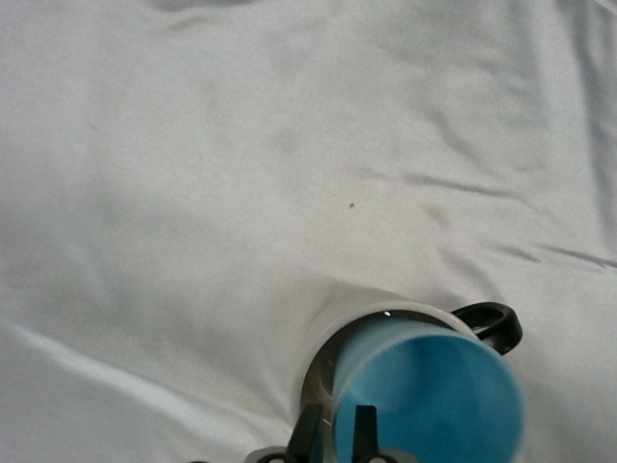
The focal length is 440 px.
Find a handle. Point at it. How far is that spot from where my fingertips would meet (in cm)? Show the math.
Where the fingertips would meet: at (338, 443), depth ≈ 16.4 cm
Handle: at (496, 323), depth ≈ 26.9 cm
Ahead = object depth − fingertip depth = 26.9 − 16.4 = 10.5 cm
Right of the fingertips ≈ 9.0 cm
Down from the fingertips ≈ -3.4 cm
Total distance = √(ahead² + right² + down²) = √(10.5² + 9.0² + (-3.4)²) = 14.2 cm
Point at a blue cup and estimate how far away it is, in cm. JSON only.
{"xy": [437, 397], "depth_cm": 22.6}
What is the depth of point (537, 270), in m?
0.29
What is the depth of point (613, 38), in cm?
28.5
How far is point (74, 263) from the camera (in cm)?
25.6
